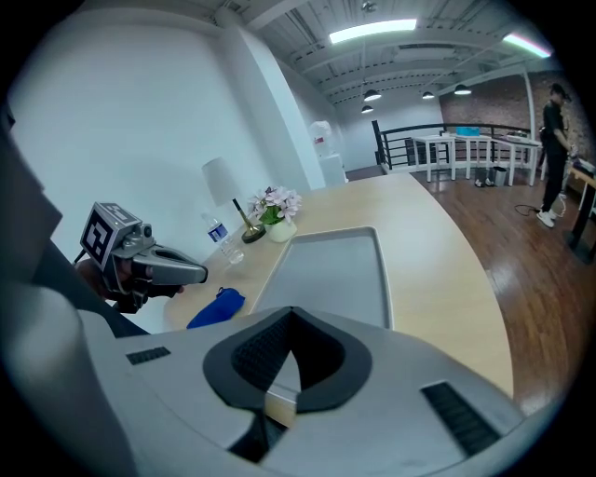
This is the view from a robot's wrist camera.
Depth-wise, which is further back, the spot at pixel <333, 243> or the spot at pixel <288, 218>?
the spot at pixel <288, 218>

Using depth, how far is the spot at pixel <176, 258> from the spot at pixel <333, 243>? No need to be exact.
about 363 mm

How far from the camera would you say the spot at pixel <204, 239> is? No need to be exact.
about 690 mm

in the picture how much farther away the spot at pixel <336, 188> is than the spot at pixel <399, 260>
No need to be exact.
about 529 mm

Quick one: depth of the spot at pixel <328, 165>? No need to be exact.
about 1706 mm

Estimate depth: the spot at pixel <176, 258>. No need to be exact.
about 195 mm

